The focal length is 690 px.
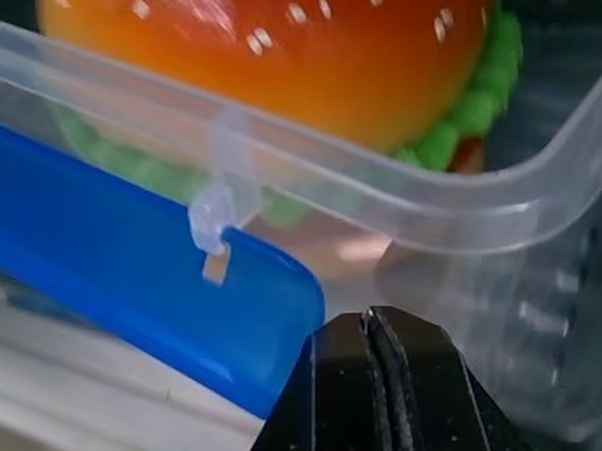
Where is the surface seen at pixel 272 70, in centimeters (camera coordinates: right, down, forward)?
(-0.5, -2.8, 13.0)

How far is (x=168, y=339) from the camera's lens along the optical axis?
0.360 feet

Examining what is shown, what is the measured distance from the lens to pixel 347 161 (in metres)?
0.094

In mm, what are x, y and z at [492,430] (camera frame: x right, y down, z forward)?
(19, 21, 68)

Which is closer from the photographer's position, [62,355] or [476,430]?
[476,430]

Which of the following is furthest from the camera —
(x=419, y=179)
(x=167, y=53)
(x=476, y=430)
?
(x=167, y=53)

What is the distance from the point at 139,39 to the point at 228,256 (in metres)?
0.047

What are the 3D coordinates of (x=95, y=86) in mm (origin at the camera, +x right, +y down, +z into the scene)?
(-33, -22, 117)

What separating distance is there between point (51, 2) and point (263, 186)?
69 mm

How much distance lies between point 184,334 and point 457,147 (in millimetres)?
79

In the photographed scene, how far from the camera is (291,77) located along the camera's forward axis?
0.131m

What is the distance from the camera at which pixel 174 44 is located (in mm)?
132

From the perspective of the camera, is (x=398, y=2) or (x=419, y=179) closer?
(x=419, y=179)

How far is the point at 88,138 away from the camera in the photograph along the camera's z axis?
0.448 ft

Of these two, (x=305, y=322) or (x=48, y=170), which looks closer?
(x=305, y=322)

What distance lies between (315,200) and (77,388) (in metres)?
0.093

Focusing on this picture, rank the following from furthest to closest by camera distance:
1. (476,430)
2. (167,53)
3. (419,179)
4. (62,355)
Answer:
1. (62,355)
2. (167,53)
3. (419,179)
4. (476,430)

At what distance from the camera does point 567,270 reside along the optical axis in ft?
0.553

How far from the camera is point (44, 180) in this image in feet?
0.433

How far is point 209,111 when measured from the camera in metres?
0.107

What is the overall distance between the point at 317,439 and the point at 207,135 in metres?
0.056

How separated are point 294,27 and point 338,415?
83 millimetres

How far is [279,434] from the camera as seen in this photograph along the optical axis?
68 millimetres
